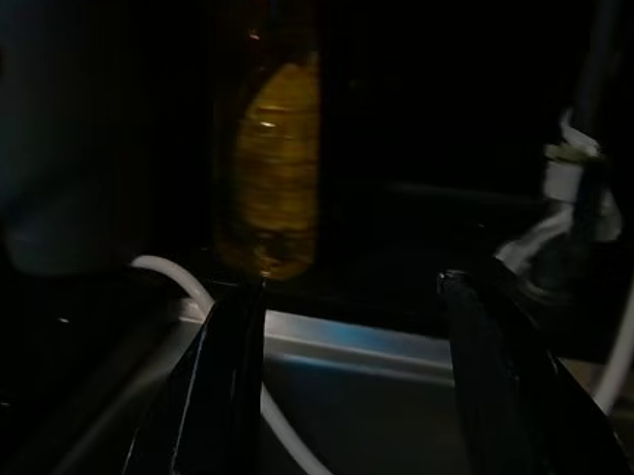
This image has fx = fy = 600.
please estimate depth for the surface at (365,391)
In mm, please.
404 mm.
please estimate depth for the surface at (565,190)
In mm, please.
369 mm.
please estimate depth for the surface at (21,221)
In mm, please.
414 mm.
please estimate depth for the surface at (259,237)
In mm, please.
447 mm.
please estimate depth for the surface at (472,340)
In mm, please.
95 mm.
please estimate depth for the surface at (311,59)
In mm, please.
388 mm.
